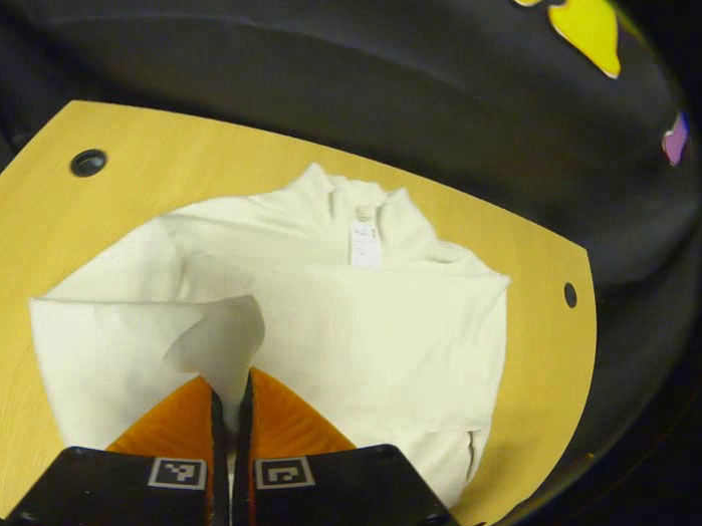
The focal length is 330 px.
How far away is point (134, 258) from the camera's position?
10.36 inches

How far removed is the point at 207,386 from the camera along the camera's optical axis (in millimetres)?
122

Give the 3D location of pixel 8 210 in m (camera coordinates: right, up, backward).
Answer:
(-0.422, 0.071, -0.225)

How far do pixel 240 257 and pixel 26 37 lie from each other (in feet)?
1.66

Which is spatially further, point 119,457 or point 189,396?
point 189,396

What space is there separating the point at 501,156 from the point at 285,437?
0.46 metres

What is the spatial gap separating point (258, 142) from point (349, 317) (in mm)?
290

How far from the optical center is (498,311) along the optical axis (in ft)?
1.41

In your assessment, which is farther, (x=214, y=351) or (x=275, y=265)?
(x=275, y=265)

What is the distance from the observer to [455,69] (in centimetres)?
28.1

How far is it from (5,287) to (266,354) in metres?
0.31

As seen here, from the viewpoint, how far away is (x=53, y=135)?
0.29 meters

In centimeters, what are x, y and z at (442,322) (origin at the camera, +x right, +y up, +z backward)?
(11.7, -8.2, -38.2)

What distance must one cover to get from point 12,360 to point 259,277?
0.951 ft

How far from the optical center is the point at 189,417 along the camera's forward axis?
94 millimetres

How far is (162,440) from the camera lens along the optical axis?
7.6 centimetres

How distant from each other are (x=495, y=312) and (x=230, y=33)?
0.51 meters

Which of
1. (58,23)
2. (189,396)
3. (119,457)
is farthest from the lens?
(58,23)

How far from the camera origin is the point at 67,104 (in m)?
0.32

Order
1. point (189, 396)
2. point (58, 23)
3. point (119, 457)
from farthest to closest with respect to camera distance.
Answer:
point (58, 23), point (189, 396), point (119, 457)

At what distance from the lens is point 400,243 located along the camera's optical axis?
39.3cm

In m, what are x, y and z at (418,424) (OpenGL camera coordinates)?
(0.090, -0.195, -0.309)

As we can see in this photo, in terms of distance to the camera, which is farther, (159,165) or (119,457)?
(159,165)
